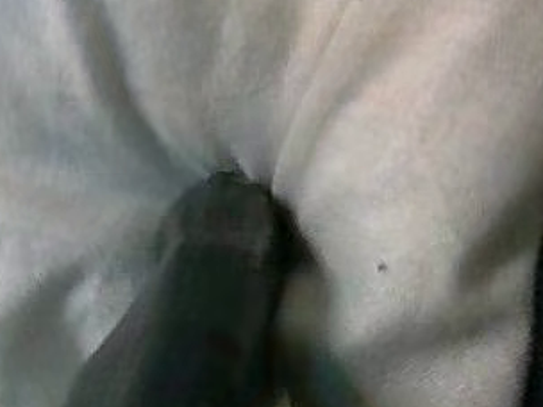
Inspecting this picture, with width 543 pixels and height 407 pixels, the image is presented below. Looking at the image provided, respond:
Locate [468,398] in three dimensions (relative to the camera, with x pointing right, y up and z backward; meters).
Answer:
(0.019, -0.019, -0.070)

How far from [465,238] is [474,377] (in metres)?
0.01

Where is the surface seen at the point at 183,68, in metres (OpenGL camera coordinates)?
(-0.010, 0.016, -0.085)

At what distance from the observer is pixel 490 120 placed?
67 mm

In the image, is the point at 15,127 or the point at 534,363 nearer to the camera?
the point at 534,363

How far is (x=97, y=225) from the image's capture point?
9.9 centimetres

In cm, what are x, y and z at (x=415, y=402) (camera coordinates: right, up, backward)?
(1.4, -2.0, -7.2)

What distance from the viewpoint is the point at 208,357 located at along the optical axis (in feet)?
0.21

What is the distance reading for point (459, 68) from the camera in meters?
0.07

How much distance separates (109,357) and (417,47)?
0.04m

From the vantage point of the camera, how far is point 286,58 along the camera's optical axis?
8.1 cm

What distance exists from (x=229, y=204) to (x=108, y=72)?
2.1 centimetres

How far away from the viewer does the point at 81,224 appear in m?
0.10

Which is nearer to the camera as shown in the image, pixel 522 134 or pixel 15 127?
pixel 522 134

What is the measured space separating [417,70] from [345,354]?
2.9 cm

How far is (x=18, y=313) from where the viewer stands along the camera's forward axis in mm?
105

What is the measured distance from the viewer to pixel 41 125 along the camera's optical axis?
9.3cm

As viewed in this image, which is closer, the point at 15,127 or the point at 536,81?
the point at 536,81

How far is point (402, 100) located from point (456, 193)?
0.42 inches

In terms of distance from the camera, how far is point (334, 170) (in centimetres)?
7.8

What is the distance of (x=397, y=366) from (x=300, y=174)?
24mm
